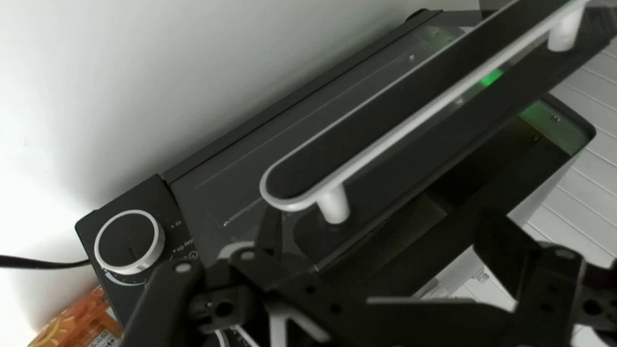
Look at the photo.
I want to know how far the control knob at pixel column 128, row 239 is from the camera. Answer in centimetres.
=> 24.2 centimetres
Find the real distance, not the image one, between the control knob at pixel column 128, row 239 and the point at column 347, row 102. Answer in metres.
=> 0.199 metres
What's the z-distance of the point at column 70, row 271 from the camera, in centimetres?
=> 31.5 centimetres
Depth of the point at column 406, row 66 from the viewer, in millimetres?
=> 326 millimetres
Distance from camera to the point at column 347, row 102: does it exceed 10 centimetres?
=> Yes
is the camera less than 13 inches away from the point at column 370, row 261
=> No
